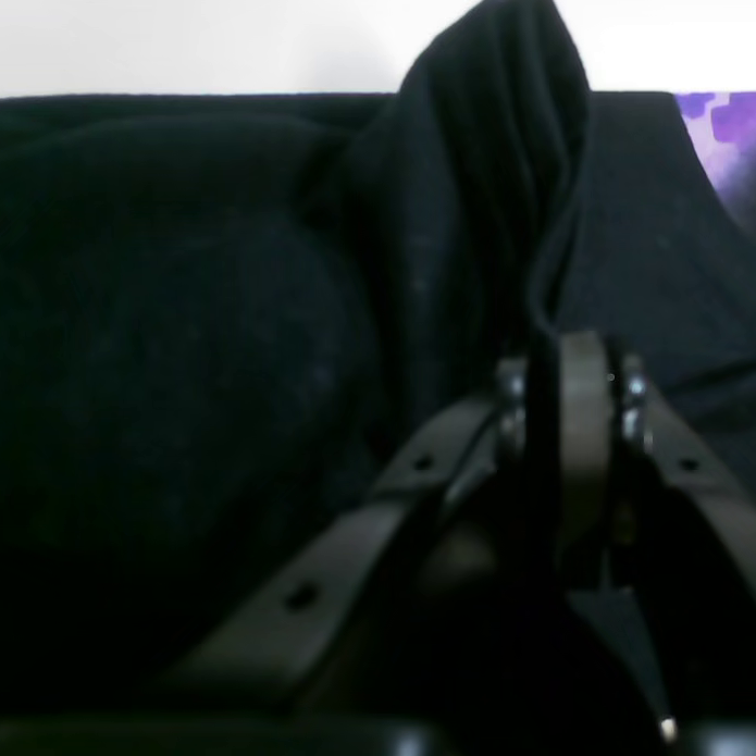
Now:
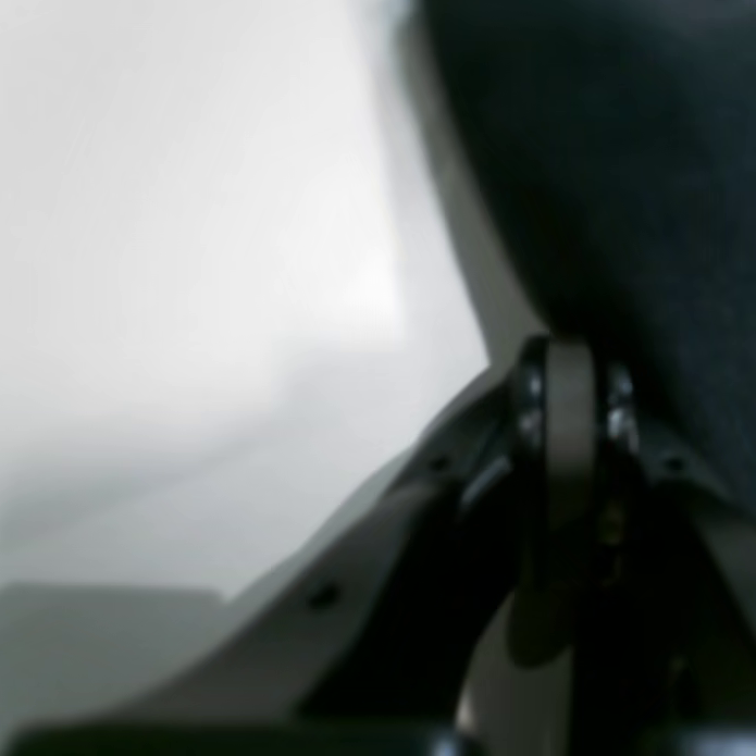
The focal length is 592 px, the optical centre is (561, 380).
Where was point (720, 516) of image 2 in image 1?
on the gripper
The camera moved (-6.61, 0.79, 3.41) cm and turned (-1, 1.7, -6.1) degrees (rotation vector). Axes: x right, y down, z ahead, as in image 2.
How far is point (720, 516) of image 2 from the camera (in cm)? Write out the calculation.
Same point in image 1: it moves with the camera, so can't triangulate
Depth ≈ 7.7 cm
